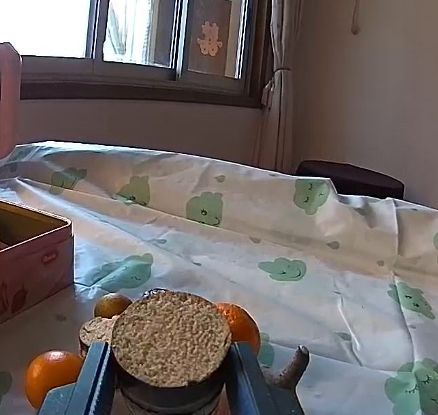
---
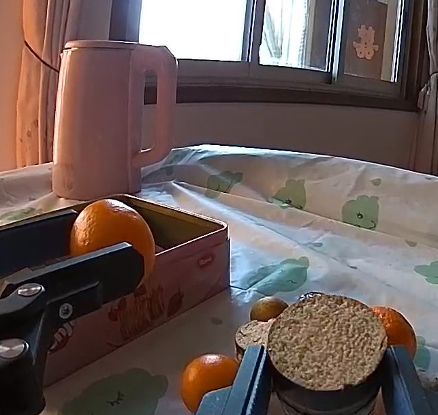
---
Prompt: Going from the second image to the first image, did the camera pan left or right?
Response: Right

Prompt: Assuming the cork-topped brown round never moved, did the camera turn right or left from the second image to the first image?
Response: Right

